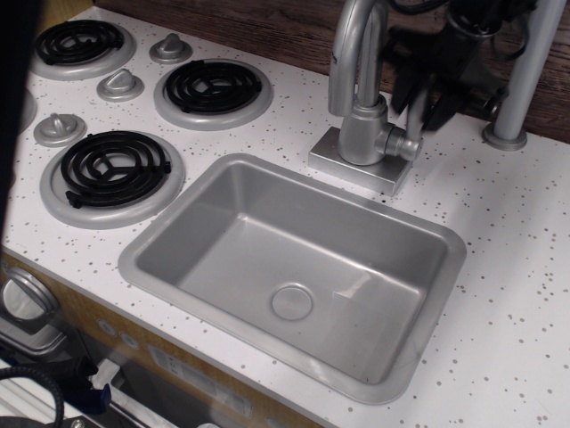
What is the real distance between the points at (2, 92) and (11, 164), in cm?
2.0
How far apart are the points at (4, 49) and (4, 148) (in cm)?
2.5
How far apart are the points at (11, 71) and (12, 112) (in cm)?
1.1
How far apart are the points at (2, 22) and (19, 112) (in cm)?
2.3
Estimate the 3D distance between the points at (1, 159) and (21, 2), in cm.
3.9
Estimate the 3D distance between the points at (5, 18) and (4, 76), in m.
0.013
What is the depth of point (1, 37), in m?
0.122
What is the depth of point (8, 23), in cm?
12.1
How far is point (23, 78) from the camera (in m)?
0.130
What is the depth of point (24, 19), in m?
0.123
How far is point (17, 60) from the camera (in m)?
0.127
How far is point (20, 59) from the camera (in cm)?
12.7
